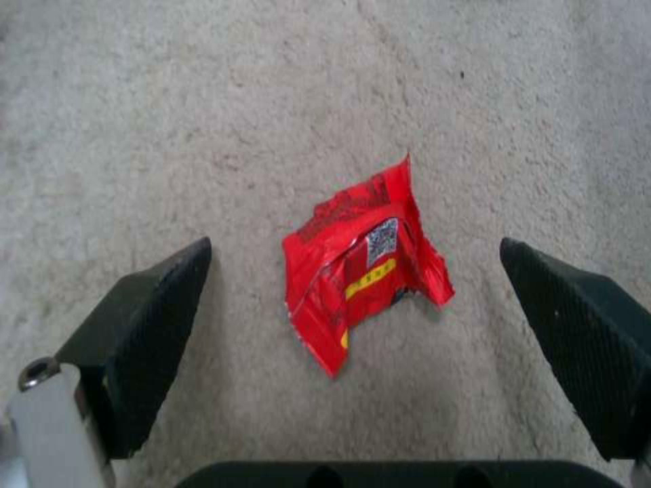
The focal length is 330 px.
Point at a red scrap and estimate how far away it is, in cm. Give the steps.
Position in the image: (363, 271)
Endpoints: (289, 315), (422, 227)
Apparent size = sqrt((422 - 289)**2 + (315 - 227)**2) = 159 px
True size ~ 5.5 cm
Depth = focal length * true size / apparent size = 330 * 5.5 / 159 = 11.4 cm
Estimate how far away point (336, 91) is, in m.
0.160
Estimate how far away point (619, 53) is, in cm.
21.6
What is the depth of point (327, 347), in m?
0.114
